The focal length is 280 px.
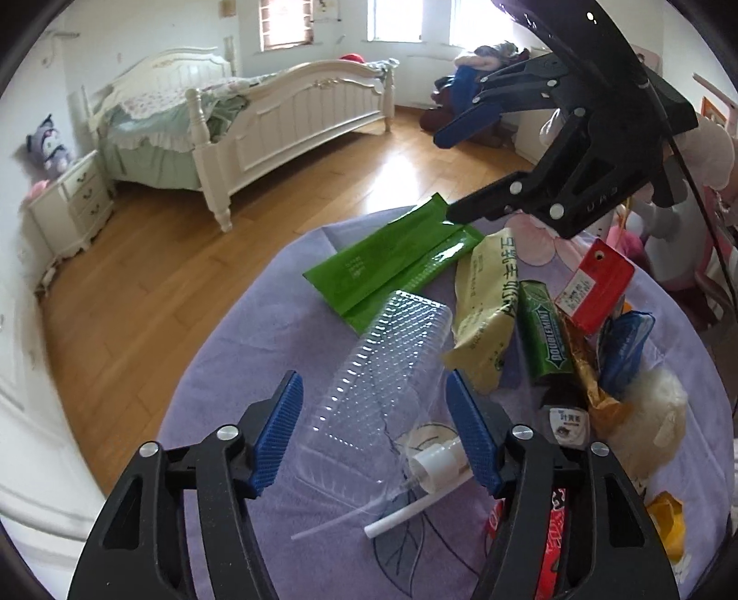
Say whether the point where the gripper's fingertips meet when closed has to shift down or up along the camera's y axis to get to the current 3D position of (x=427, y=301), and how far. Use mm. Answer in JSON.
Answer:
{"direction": "up", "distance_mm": 39}

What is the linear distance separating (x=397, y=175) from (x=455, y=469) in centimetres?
164.2

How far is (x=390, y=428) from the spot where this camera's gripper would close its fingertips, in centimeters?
3.8

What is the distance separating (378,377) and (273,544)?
116 mm

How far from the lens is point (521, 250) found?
0.24 meters

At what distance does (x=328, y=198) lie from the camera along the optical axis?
1.35 metres

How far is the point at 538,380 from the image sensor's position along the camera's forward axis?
0.511 feet

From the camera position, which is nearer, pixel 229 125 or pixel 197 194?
pixel 229 125

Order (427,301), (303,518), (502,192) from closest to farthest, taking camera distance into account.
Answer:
1. (303,518)
2. (502,192)
3. (427,301)

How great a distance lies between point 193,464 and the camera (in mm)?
64

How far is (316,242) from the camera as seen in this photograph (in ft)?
0.78

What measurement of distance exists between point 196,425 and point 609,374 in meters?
0.26

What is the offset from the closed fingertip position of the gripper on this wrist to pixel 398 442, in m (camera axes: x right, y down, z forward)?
(0.015, 0.039, 0.012)

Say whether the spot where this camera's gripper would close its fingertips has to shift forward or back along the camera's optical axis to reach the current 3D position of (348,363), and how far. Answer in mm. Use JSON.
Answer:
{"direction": "forward", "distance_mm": 40}

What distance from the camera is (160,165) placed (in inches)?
42.52

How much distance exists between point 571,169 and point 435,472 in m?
0.18

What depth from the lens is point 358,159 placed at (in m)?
1.68

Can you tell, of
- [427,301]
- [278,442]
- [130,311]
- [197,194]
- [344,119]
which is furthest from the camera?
[344,119]

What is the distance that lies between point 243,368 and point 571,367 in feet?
0.69

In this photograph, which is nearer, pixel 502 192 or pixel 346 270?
pixel 502 192

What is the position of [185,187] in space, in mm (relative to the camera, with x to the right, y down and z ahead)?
(-908, -587, 1090)

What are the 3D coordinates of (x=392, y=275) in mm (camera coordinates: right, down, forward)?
(16, -24, 214)

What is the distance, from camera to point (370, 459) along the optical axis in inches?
5.34

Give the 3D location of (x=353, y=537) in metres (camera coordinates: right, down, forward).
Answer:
(-0.009, 0.115, 0.108)

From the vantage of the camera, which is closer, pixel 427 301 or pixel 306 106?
pixel 427 301

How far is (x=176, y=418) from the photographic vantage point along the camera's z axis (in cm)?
13.6

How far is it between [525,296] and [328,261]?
0.497 ft
